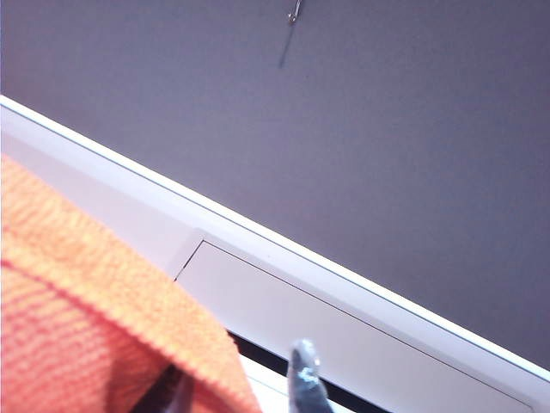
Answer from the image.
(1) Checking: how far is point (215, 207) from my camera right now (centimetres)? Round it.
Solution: 41
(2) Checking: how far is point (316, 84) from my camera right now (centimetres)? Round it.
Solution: 31
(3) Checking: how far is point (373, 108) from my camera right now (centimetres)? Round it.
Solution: 31
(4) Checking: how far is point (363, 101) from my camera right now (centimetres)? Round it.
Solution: 30
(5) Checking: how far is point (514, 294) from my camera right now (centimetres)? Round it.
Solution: 37
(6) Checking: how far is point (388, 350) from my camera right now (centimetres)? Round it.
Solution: 37
